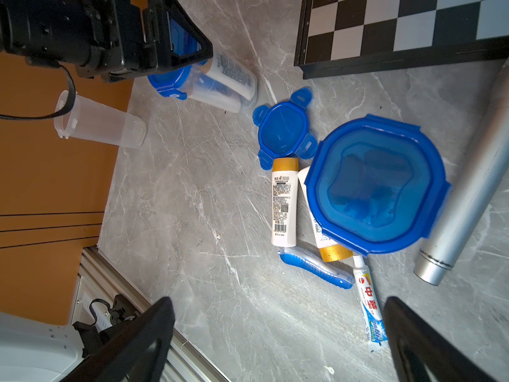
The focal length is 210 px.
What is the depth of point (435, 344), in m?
0.067
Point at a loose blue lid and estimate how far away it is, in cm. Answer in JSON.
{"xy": [285, 127], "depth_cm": 32.9}
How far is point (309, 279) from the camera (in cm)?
30.7
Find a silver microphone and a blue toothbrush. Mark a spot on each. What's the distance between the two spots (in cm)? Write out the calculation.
Silver microphone: at (508, 149), depth: about 19.3 cm
Blue toothbrush: at (313, 266), depth: about 29.1 cm
Offset in the image plane: about 20.8 cm
Depth offset = 29.1 - 19.3 = 9.8 cm
Total distance = sqrt(offset in the image plane^2 + depth offset^2) = sqrt(20.8^2 + 9.8^2) = 23.0 cm
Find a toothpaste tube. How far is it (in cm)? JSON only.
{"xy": [370, 307], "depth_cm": 25.3}
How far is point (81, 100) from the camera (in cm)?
40.6
